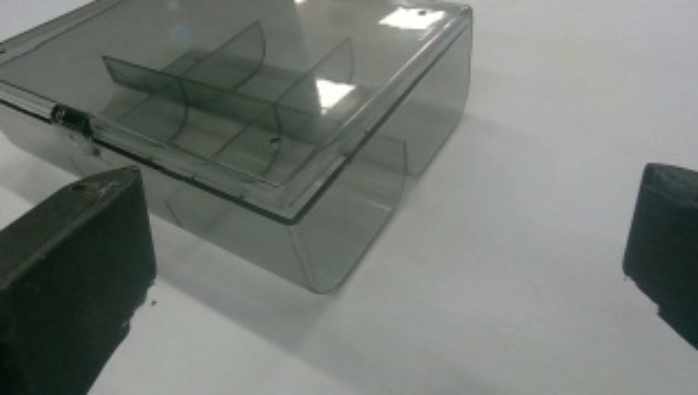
I want to know how far point (324, 244) is from point (650, 262). Use cm. Digits only.
9.2

Which is at less depth: point (650, 262) or point (324, 244)?
point (650, 262)

What is the distance between the camera and point (447, 70)? Use cm. Digits only.
19.0

If I'm looking through this camera, how far away is point (411, 199)? Use cm. Digits only.
19.0

